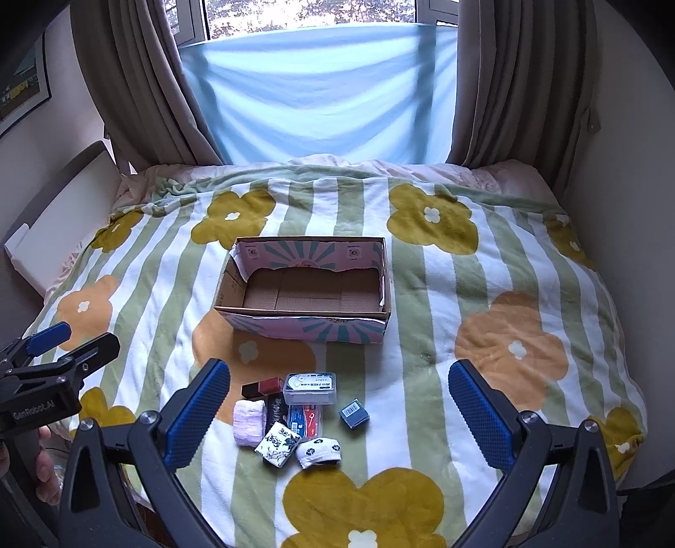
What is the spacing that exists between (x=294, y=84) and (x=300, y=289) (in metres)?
0.853

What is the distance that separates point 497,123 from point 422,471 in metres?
1.033

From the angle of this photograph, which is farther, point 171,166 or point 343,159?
point 171,166

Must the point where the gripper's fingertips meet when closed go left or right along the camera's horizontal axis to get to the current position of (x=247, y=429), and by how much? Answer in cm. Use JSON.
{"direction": "left", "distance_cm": 15.0}

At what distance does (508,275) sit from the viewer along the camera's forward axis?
496 mm

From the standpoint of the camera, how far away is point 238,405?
387 millimetres

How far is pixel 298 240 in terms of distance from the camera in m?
0.517

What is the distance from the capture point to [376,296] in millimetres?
538

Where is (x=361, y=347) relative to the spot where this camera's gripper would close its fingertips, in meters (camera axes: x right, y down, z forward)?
(0.043, 0.077, 0.353)

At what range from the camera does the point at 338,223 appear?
663 mm

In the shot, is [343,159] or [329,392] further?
[343,159]

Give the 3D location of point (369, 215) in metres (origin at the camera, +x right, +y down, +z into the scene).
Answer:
(0.082, -0.193, 0.667)

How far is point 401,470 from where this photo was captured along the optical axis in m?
0.326

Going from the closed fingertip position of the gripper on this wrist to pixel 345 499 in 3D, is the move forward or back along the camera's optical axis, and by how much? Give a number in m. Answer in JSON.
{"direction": "forward", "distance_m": 0.165}

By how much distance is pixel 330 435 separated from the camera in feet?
1.258

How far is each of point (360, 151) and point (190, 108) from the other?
76.2cm

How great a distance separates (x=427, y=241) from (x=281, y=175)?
19.51 inches

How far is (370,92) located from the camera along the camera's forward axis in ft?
2.661

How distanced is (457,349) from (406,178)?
1.797 ft

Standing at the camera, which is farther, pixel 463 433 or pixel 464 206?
pixel 464 206

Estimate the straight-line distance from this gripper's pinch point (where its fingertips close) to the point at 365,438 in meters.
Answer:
0.327

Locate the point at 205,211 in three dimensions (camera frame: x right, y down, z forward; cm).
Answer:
(-43.4, -25.2, 74.3)

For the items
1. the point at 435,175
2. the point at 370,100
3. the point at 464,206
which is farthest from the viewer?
the point at 370,100

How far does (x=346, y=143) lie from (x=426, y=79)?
463 mm

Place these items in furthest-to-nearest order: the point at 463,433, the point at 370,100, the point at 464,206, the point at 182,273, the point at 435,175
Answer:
the point at 370,100 → the point at 435,175 → the point at 464,206 → the point at 182,273 → the point at 463,433

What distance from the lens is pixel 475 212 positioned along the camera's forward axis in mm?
627

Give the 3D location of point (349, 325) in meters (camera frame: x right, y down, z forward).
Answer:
(0.020, 0.065, 0.447)
